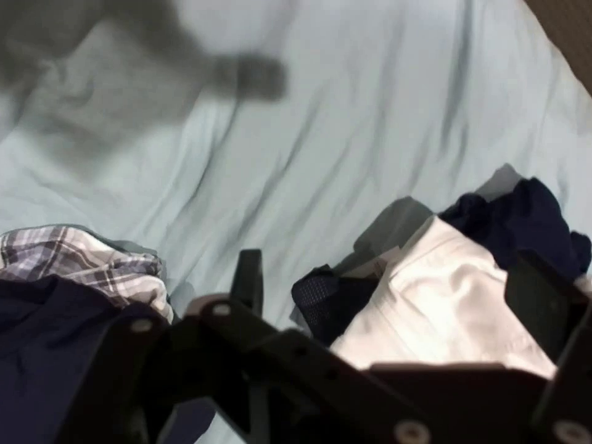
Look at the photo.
Q1. Tell me how far into the scene the plaid cloth at pixel (60, 256) sits, measured from the camera.
(1) 402.3 centimetres
(2) 89.7 centimetres
(3) 42.4 centimetres
(4) 190.0 centimetres
A1. 3

Q2. what is distance of pixel (132, 292) to the camera
(1) 20.8 centimetres
(2) 42.2 centimetres
A2. 2

Q3. Measure pixel (251, 189) to the dark navy shirt at pixel (11, 363), straight line.
(1) 26.3 centimetres
(2) 110.2 centimetres
(3) 53.8 centimetres
(4) 12.8 centimetres
A3. 1

Q4. The white garment at pixel (439, 296) is how far from the camera?
(1) 89.5 centimetres
(2) 41.2 centimetres
A4. 2

Q5. How far is the white garment at pixel (439, 296) from the plaid cloth at pixel (60, 256)?
(1) 35.2 centimetres
(2) 152.9 centimetres
(3) 73.3 centimetres
A5. 1

Q6. If I'm looking through this camera, how far away is the dark navy shirt at pixel (11, 363)?
(1) 37.0 centimetres
(2) 176.2 centimetres
(3) 62.2 centimetres
(4) 104.7 centimetres
A6. 1

